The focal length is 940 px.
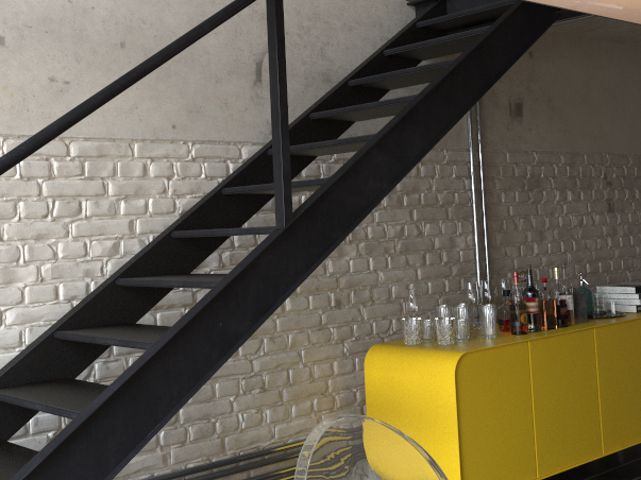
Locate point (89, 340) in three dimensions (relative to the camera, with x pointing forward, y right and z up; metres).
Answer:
(3.13, -0.75, -0.32)

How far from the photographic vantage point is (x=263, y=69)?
4.23m

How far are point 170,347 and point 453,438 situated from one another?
1.68 m

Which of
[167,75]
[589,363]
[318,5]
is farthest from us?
[589,363]

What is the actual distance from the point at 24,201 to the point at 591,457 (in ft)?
9.76

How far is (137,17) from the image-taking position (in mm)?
3797

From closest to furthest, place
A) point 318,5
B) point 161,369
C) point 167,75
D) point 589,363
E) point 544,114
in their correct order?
1. point 161,369
2. point 167,75
3. point 318,5
4. point 589,363
5. point 544,114

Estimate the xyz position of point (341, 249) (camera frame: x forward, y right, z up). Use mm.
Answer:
(4538, 102, -41)

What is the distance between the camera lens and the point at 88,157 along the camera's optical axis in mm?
3661

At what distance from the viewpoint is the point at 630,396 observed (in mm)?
4987

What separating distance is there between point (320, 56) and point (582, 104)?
88.1 inches

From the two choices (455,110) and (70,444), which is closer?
(70,444)

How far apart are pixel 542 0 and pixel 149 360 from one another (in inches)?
73.3

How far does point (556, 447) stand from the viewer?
4.54m

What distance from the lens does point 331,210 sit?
325 centimetres

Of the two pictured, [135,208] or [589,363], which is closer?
[135,208]

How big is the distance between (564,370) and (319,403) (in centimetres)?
120

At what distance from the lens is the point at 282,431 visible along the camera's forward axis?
14.0 ft

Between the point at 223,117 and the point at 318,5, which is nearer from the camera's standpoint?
the point at 223,117

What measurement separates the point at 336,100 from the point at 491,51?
749 mm

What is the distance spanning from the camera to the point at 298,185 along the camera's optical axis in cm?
344

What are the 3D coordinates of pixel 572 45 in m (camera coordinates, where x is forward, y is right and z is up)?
(5.90, 1.61, 1.24)

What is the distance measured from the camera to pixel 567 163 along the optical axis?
19.1 ft
